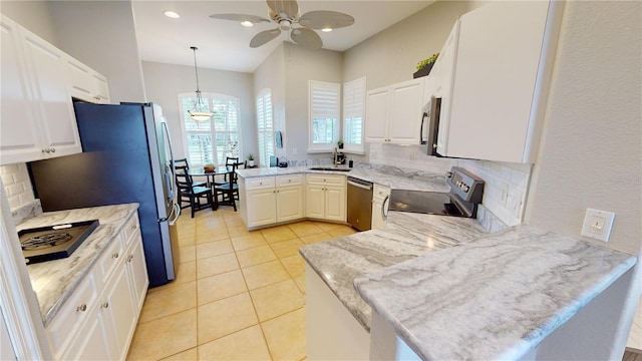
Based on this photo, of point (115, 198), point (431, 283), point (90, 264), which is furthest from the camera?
point (115, 198)

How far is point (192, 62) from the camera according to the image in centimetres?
504

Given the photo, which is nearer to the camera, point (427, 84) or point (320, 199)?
point (427, 84)

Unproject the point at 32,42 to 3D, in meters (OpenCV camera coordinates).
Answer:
(-1.79, -0.85, 1.47)

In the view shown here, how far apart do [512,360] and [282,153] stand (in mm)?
4148

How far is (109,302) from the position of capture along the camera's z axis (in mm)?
1421

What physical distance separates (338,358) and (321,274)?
0.38m

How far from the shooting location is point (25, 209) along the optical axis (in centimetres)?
175

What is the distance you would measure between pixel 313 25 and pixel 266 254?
8.50 feet

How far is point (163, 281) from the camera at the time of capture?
2.42 m

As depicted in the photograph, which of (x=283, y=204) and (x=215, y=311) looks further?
(x=283, y=204)

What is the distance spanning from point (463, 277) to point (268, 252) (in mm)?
2792

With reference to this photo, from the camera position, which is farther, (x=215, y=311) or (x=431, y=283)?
(x=215, y=311)

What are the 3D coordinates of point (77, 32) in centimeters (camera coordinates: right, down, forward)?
(-245, -149, 240)

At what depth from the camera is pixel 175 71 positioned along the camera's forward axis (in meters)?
5.20

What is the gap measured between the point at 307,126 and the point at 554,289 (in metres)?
3.88

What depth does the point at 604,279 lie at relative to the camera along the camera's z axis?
0.67m

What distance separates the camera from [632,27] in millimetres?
751

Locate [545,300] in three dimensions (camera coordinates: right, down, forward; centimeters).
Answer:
(54, 29, 57)

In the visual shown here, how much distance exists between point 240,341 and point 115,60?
3053 mm

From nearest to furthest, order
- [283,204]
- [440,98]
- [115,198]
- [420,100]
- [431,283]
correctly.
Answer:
[431,283] → [440,98] → [115,198] → [420,100] → [283,204]

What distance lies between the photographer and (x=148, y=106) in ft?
6.93

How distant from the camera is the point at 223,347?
1754 millimetres
